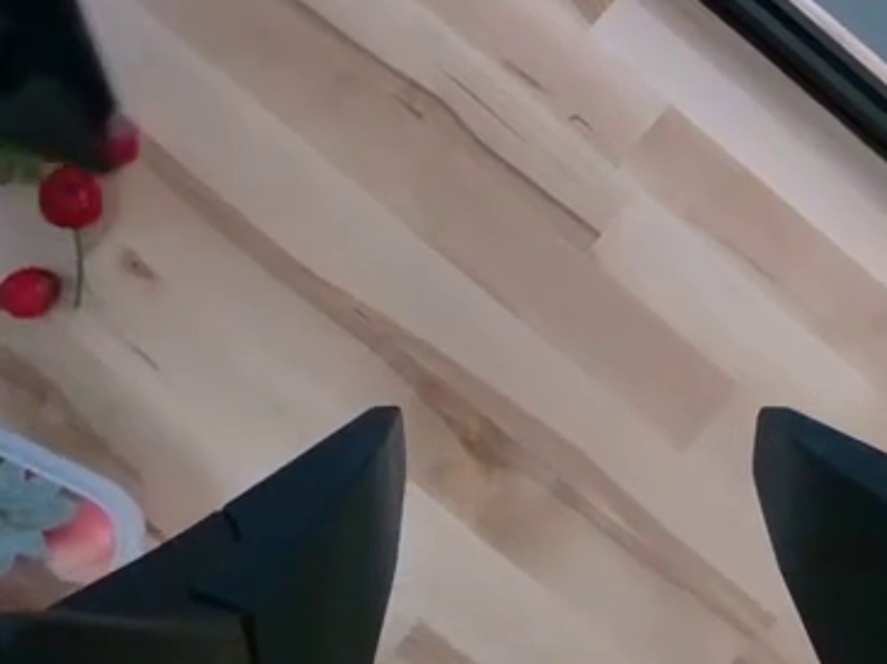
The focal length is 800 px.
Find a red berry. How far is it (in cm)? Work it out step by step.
Pixel: (69, 188)
Opposite edges: (40, 197), (100, 197)
Apparent span = 100 - 40 = 60 px
Real span ≈ 2.4 cm
Depth = focal length * real span / apparent span = 800 * 2.4 / 60 = 32.0 cm
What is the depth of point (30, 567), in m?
0.326
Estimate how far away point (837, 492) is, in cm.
8.5
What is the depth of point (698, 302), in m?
0.386
